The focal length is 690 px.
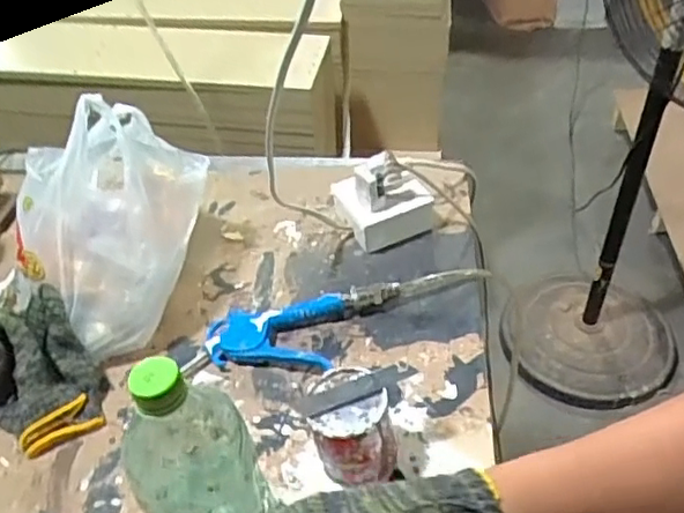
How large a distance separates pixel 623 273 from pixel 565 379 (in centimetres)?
61.8

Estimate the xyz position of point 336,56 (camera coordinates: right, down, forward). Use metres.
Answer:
(-0.014, -0.550, 1.906)

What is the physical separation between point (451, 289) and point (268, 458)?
265mm

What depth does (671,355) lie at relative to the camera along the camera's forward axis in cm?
176.7

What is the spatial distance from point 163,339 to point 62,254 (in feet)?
0.44

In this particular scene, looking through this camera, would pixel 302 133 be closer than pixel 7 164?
No

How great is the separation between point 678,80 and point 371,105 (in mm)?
901

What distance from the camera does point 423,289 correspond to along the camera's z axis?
0.73 meters

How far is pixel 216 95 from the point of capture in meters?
1.33

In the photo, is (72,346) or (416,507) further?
(72,346)

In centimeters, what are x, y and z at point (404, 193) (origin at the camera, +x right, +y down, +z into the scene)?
(7.3, -7.3, 79.8)

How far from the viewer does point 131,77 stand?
131.0cm

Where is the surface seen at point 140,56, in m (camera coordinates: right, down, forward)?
(-0.367, -0.365, 1.272)

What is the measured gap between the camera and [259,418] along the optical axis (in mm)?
637

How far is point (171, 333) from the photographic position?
2.444 ft

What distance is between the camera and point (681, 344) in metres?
1.80

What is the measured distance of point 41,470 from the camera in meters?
0.62

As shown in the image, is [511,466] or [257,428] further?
[257,428]

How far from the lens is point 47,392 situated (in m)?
0.63

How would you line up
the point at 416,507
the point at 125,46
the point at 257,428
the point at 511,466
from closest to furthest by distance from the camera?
the point at 416,507, the point at 511,466, the point at 257,428, the point at 125,46

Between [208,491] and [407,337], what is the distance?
30.5cm

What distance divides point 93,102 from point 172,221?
0.15 meters

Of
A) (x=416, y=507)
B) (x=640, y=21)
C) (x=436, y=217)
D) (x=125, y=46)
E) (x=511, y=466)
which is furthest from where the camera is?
(x=125, y=46)
